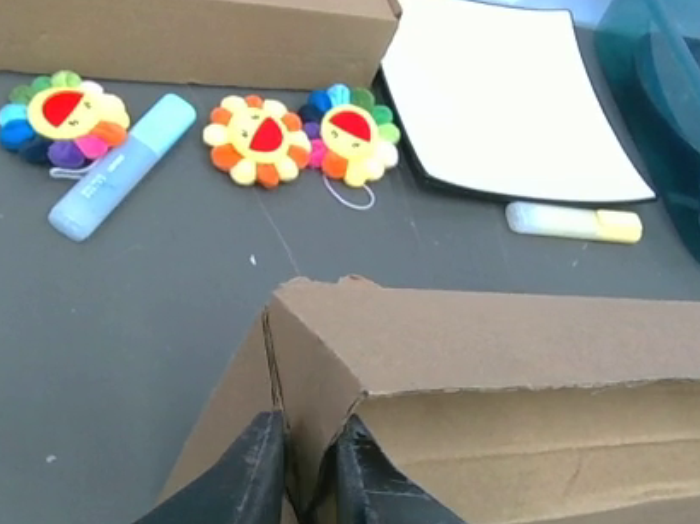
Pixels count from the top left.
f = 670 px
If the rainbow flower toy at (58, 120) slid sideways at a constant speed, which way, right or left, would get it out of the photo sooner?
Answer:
left
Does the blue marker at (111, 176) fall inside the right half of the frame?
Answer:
no
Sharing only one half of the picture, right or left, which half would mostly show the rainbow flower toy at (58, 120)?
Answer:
left
